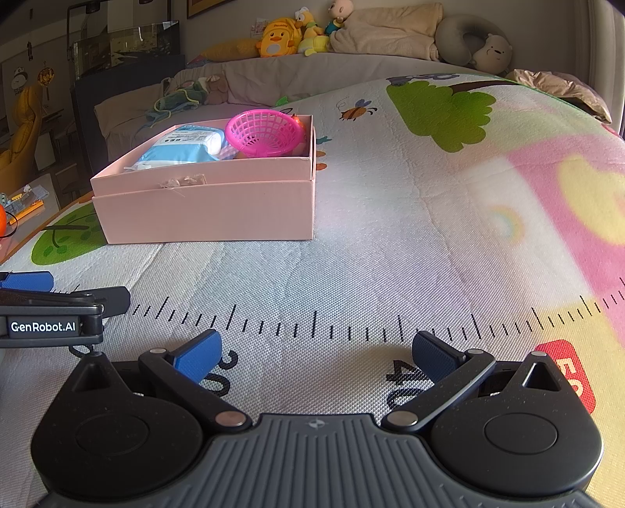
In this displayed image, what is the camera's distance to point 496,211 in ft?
0.787

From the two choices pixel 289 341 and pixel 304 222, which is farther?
pixel 304 222

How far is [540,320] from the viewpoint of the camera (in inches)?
5.99

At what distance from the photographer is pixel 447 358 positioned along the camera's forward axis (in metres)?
0.095

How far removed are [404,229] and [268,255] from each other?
12.0 centimetres

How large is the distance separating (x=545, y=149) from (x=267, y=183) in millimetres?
312

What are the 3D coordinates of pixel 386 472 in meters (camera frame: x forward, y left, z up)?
(0.041, -0.012, -0.037)

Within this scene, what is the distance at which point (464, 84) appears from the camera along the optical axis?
390mm

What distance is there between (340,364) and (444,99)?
17.58 inches

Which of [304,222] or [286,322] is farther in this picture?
[304,222]

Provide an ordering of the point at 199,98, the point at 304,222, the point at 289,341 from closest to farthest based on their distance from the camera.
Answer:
the point at 289,341 < the point at 304,222 < the point at 199,98

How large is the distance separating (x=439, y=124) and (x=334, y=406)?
39.7 centimetres

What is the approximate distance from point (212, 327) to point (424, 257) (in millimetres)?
161

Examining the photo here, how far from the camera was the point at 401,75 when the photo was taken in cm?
90.4

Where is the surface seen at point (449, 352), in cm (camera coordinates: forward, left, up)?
(9.5, -4.8, -3.3)

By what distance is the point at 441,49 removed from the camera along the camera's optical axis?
0.808m

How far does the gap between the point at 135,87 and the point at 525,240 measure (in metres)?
2.502

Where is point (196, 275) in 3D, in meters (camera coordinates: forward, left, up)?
(0.201, 0.088, -0.009)

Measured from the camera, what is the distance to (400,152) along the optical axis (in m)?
0.372

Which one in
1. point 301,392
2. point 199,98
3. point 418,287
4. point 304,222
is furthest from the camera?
point 199,98

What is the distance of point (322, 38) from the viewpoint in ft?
3.447

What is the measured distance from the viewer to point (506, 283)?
183mm

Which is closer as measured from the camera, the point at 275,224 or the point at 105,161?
the point at 275,224
